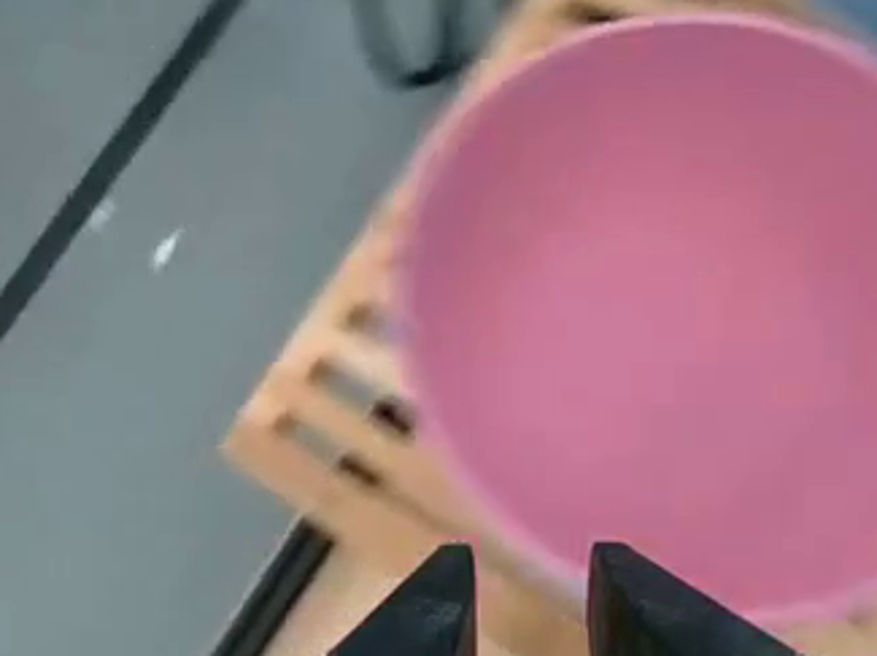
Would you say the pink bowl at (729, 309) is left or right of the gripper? right
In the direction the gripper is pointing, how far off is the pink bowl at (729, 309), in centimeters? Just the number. 13.7
